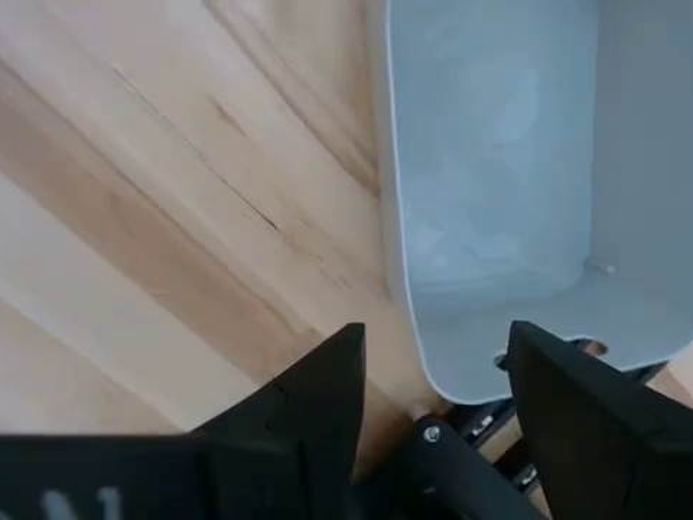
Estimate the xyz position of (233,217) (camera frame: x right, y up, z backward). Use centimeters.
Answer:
(-5.4, 2.1, -23.4)

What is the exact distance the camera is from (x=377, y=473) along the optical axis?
0.27m

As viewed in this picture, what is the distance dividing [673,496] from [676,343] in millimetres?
198

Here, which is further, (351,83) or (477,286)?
(477,286)

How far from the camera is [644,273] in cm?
22.9

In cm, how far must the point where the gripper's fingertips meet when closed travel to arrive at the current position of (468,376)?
10.4

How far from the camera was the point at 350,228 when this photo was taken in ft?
0.81

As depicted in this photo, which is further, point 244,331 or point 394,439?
point 394,439

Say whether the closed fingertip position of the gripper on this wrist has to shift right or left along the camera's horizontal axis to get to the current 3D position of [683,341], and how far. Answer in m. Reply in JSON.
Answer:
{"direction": "right", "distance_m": 0.136}

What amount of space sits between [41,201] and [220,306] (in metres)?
0.09

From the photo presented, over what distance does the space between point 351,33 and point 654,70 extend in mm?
145

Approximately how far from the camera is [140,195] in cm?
22.5

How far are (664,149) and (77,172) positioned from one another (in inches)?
10.60

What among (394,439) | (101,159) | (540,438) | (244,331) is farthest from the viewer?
(394,439)

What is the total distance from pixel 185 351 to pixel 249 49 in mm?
149

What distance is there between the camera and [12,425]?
0.24m

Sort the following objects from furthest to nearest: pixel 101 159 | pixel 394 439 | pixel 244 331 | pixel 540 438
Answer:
pixel 394 439
pixel 244 331
pixel 101 159
pixel 540 438

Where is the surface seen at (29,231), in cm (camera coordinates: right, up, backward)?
(-13.9, 1.2, -22.1)

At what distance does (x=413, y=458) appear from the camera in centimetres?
26.2

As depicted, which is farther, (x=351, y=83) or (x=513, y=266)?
(x=513, y=266)

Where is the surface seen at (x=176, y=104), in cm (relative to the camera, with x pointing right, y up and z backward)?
(-7.5, 6.9, -21.7)

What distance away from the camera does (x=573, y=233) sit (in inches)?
10.51

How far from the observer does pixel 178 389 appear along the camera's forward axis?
252 millimetres

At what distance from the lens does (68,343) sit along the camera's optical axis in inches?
9.30

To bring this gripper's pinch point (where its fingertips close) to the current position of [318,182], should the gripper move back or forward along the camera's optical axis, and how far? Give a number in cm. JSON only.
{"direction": "forward", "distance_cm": 13.0}

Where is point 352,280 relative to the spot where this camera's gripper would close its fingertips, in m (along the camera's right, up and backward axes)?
(-0.018, 0.008, -0.146)

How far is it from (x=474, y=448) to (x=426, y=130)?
186 millimetres
